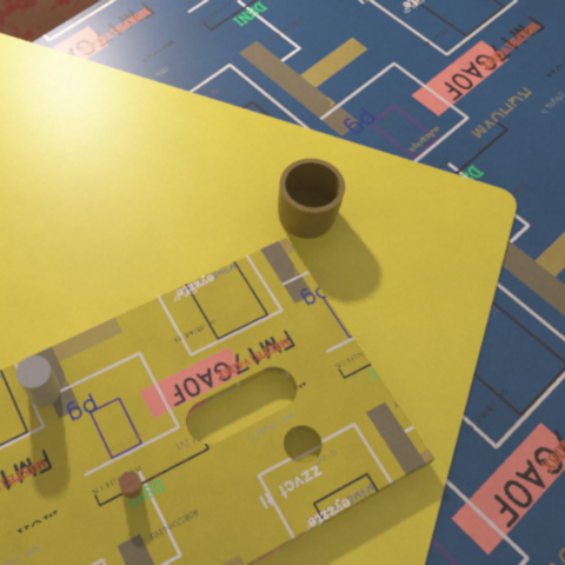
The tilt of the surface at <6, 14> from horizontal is 90°.
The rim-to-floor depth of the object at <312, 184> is 2.3 centimeters.
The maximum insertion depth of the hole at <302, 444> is 0.8 centimeters.
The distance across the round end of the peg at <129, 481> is 0.9 centimeters.
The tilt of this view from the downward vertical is 28°.
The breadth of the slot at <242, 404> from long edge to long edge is 2.1 centimeters.
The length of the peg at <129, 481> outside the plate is 1.2 centimeters.
